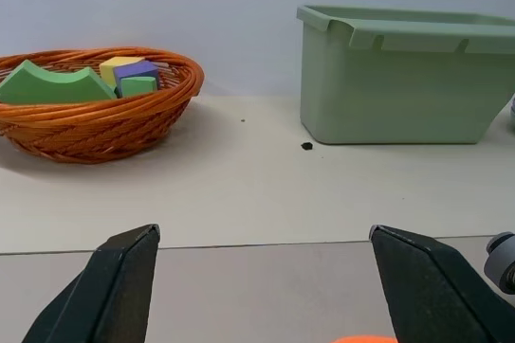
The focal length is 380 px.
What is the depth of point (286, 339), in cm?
20.9
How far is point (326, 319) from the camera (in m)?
0.223
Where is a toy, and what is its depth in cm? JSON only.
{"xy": [28, 84], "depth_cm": 36.2}
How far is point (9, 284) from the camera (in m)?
0.239
